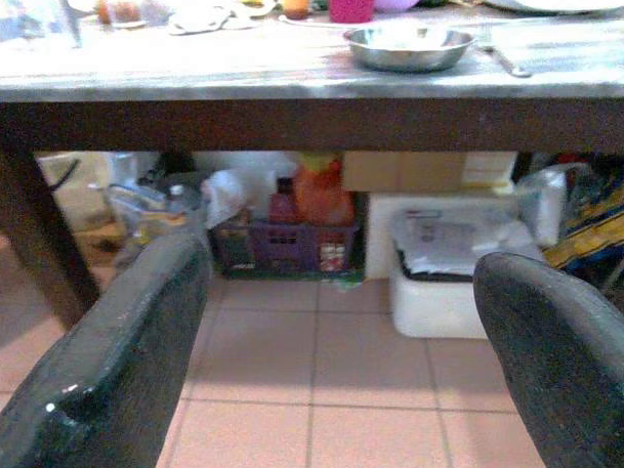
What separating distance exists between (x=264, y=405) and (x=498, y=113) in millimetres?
767

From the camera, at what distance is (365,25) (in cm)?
75.7

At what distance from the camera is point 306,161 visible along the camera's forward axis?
3.611 feet

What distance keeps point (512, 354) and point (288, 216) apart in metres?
1.08

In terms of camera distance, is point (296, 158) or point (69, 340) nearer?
point (69, 340)

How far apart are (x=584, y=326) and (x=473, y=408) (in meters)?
0.97

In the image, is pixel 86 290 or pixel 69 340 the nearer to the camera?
pixel 69 340

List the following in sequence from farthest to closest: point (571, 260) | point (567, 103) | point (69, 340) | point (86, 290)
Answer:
point (571, 260)
point (86, 290)
point (567, 103)
point (69, 340)

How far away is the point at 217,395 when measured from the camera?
0.96m

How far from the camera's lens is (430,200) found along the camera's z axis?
3.445ft

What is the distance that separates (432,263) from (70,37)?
2.573 ft

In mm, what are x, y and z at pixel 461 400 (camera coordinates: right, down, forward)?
(336, 375, 923)

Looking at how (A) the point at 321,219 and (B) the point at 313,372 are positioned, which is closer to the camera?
(B) the point at 313,372

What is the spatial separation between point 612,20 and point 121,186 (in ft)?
3.63

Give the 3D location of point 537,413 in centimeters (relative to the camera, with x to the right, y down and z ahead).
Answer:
(4.3, 3.4, 7.7)

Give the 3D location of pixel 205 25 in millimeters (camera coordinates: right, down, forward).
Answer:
(-188, -370, 732)

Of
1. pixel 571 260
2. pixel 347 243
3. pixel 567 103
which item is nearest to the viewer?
pixel 567 103

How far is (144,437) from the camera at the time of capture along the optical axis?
0.224 ft

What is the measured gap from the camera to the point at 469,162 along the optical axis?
3.461 feet

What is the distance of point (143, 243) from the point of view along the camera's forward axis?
1.01 metres

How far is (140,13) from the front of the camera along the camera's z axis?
0.79 metres

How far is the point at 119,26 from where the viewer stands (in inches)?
30.45

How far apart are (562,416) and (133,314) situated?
0.07 meters
